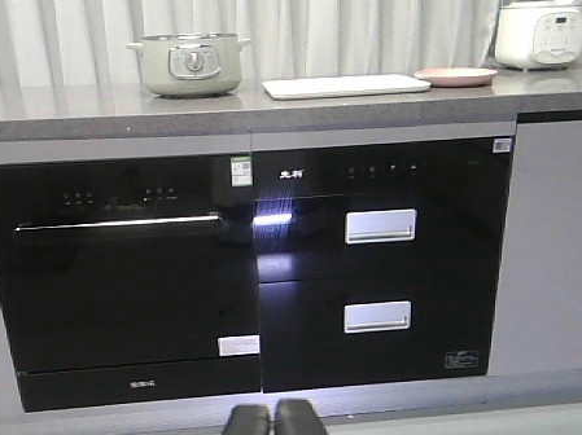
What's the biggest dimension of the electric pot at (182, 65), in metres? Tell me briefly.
The longest side of the electric pot at (182, 65) is approximately 0.23 m.
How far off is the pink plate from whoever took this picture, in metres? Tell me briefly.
The distance from the camera to the pink plate is 1.50 m.
